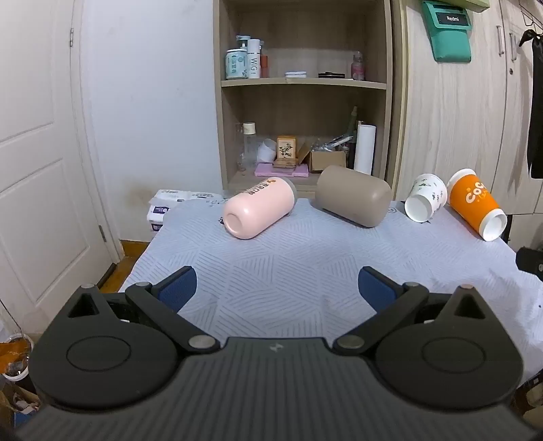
To keep the pink tumbler from colliding with the orange paper cup at (470, 198), which sideways direction in the image should it not be moved, left or right? Return JSON. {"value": "right"}
Which way would a fan aimed from the pink tumbler at the orange paper cup at (470, 198) push the air, right or left as seen by the camera? Return JSON. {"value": "right"}
